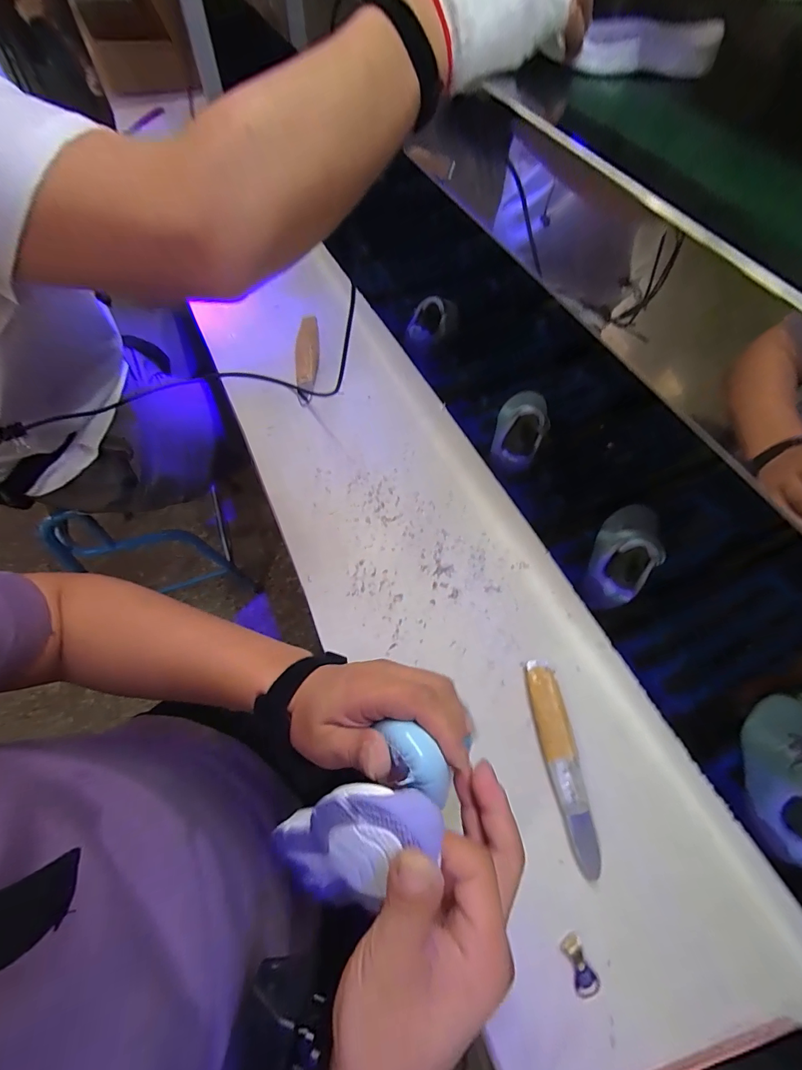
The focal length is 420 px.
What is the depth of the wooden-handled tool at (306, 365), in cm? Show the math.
Opposite edges: (307, 315), (306, 403)
Physical span across the line of sight ~ 12.3 cm
Apparent span = sqrt((307 - 306)**2 + (403 - 315)**2) = 88 px
Depth = focal length * physical span / apparent span = 420 * 12.3 / 88 = 58.7 cm
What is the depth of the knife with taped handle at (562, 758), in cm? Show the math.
Opposite edges: (537, 662), (592, 881)
Physical span across the line of sight ~ 19.7 cm
Apparent span = sqrt((592 - 537)**2 + (881 - 662)**2) = 226 px
Depth = focal length * physical span / apparent span = 420 * 19.7 / 226 = 36.6 cm
